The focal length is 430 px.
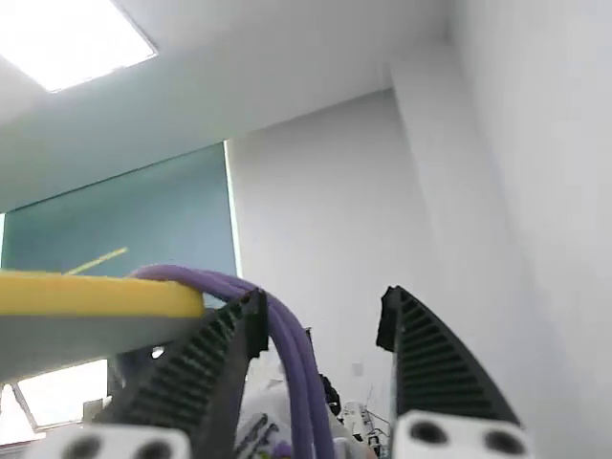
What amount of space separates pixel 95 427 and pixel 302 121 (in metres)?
2.59

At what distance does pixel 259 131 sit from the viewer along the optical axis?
269.0cm

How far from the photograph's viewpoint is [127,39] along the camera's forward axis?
210.9 cm

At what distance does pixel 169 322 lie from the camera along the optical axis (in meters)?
0.12

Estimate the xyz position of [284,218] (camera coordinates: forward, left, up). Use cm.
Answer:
(242.6, 8.4, 3.6)

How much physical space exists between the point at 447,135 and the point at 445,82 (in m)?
0.26

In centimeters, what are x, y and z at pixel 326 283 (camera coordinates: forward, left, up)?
(222.6, -14.0, -30.3)

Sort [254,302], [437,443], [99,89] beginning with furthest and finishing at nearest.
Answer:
[99,89] → [254,302] → [437,443]

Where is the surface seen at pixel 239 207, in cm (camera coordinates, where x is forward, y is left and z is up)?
(259.1, 36.0, 10.2)

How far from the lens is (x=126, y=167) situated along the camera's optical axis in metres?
3.04

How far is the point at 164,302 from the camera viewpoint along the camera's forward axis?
4.78 inches

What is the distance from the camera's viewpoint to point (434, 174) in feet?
6.20

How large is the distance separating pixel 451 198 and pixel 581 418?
92.2 cm

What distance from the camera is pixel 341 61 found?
2.29 metres

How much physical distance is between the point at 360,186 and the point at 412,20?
0.84 metres

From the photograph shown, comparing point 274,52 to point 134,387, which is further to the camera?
point 274,52

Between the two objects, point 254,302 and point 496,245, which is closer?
point 254,302

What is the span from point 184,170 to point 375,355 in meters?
1.75

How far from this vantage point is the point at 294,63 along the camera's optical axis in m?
2.27

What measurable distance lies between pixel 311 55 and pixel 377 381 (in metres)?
1.64

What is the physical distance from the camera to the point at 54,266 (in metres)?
3.10

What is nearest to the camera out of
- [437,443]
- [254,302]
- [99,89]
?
[437,443]

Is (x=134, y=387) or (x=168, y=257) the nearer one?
(x=134, y=387)
